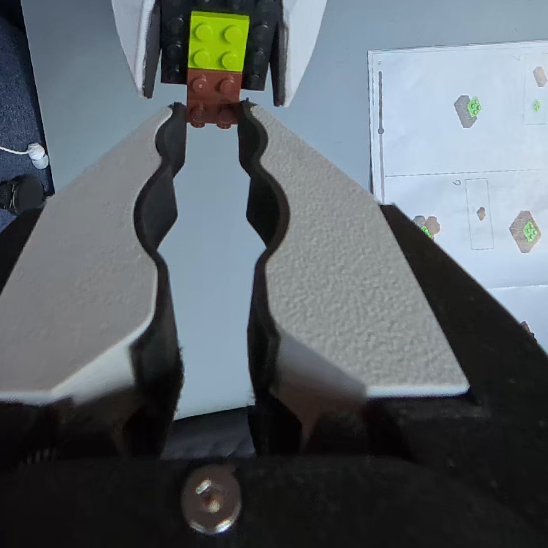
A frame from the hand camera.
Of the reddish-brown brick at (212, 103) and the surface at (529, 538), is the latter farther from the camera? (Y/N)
N
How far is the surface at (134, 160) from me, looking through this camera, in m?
~0.103 metres
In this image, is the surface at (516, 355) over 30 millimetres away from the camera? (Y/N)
Y
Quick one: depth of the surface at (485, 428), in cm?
~6.9 centimetres
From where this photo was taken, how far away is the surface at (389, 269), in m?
~0.086 metres
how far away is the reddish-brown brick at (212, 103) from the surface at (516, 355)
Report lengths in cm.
~10.1 centimetres
